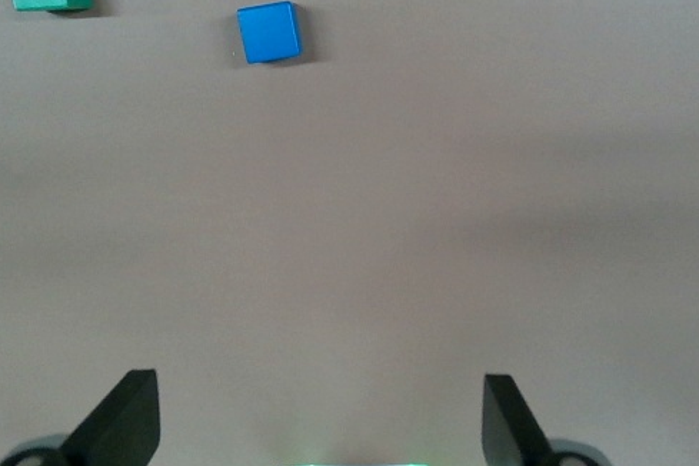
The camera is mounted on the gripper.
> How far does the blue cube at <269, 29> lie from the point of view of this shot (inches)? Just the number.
19.9
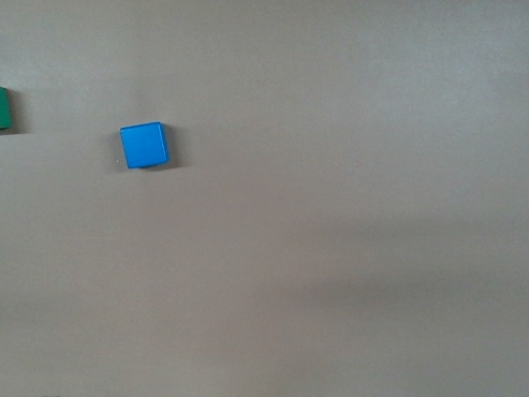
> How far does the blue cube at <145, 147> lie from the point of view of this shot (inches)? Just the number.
20.0
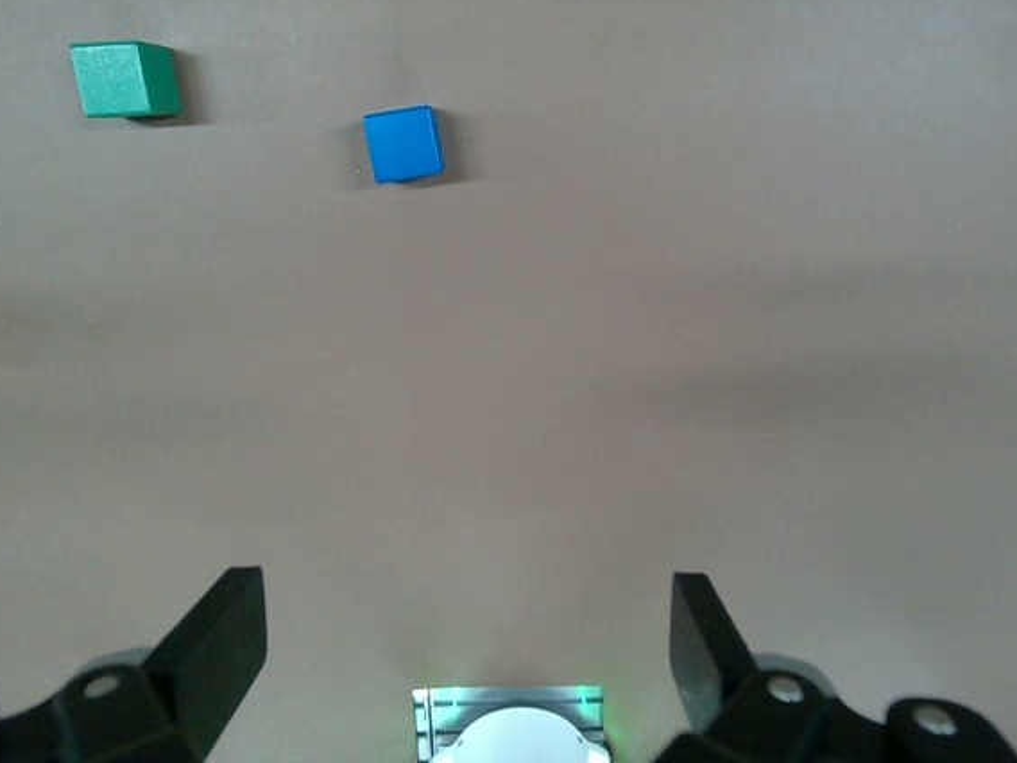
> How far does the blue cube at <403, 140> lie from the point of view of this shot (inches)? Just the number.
19.9
